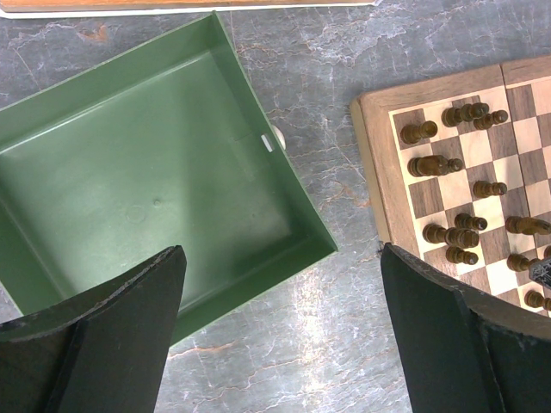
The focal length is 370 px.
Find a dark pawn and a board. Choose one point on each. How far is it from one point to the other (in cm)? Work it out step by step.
Dark pawn: at (414, 132), depth ≈ 31.1 cm
Board: at (518, 154), depth ≈ 34.4 cm
Gap across the image ≈ 11.0 cm
Depth gap = 34.4 − 31.1 = 3.3 cm
Straight-line distance = √(gap across the image² + depth gap²) = √(11.0² + 3.3²) = 11.5 cm
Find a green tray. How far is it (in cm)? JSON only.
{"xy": [120, 168], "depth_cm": 28.8}
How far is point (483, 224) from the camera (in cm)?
30.8
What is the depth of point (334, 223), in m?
0.331
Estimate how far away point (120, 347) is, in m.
0.090
